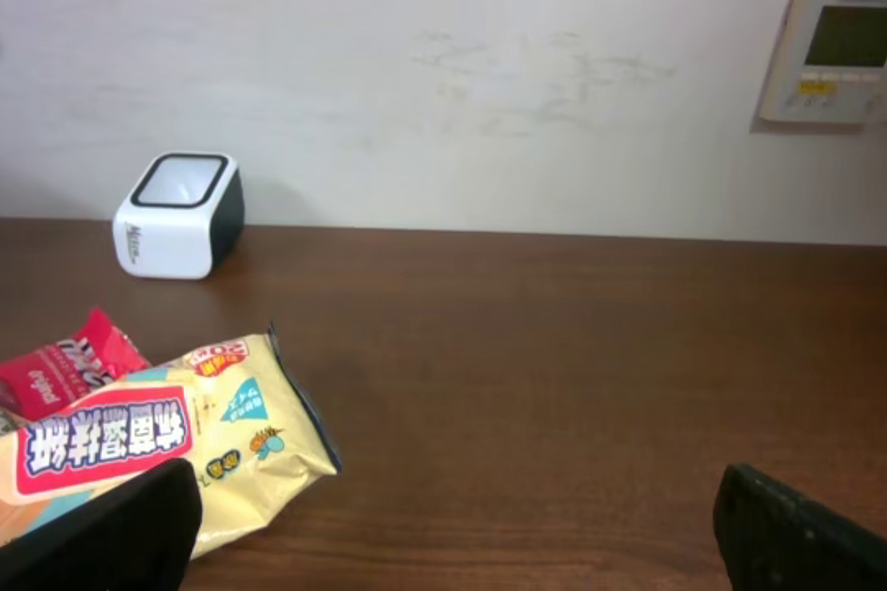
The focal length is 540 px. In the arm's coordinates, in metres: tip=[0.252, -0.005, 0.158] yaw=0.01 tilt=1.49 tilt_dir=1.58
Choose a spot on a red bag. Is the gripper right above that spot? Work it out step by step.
Red bag: pixel (45, 378)
Where the gripper would land: below the picture
Offset right in the picture ≈ -0.244 m
Offset up in the picture ≈ 0.184 m
Picture right, in the arm's axes = (cos(yaw), sin(yaw)) = (cos(0.01), sin(0.01)) = (1.000, 0.010)
Picture up, in the arm's axes = (-sin(yaw), cos(yaw)) = (-0.010, 1.000)
Move = offset right · picture right + offset up · picture up = -0.244 · (1.000, 0.010) + 0.184 · (-0.010, 1.000) = (-0.246, 0.182) m
Goal = tip + move = (0.252, -0.005) + (-0.246, 0.182) = (0.006, 0.177) m
Distance to move = √((-0.246)² + 0.182²) = 0.306 m
Lined up (within 0.02 m)? 0.306 ≥ 0.02, so no
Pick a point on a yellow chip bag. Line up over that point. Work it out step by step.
Yellow chip bag: pixel (214, 409)
Where the gripper would land: below the picture
Offset right in the picture ≈ -0.128 m
Offset up in the picture ≈ 0.155 m
Picture right, in the arm's axes = (cos(yaw), sin(yaw)) = (cos(0.01), sin(0.01)) = (1.000, 0.010)
Picture up, in the arm's axes = (-sin(yaw), cos(yaw)) = (-0.010, 1.000)
Move = offset right · picture right + offset up · picture up = -0.128 · (1.000, 0.010) + 0.155 · (-0.010, 1.000) = (-0.130, 0.154) m
Goal = tip + move = (0.252, -0.005) + (-0.130, 0.154) = (0.122, 0.149) m
Distance to move = √((-0.130)² + 0.154²) = 0.202 m
Lined up already (within 0.02 m)? 0.202 ≥ 0.02, so no
